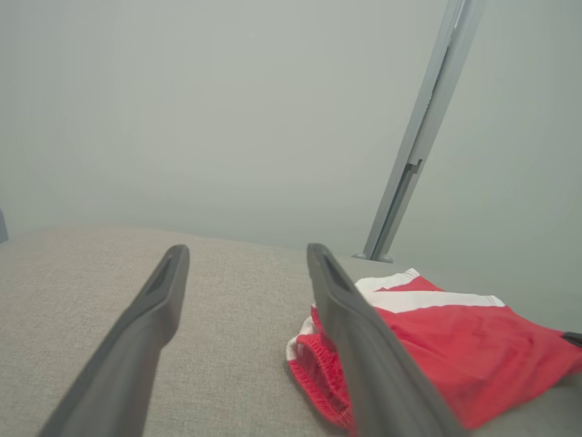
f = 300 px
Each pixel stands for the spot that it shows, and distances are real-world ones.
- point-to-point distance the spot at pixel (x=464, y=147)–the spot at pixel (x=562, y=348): 0.542 m
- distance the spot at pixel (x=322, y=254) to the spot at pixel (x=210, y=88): 0.613 m
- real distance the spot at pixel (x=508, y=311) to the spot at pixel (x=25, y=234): 0.625 m
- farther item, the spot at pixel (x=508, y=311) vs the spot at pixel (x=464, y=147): the spot at pixel (x=464, y=147)
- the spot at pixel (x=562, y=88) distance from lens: 0.702 m
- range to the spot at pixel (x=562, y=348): 0.300 m
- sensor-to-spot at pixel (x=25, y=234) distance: 0.368 m
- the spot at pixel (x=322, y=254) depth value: 0.099 m
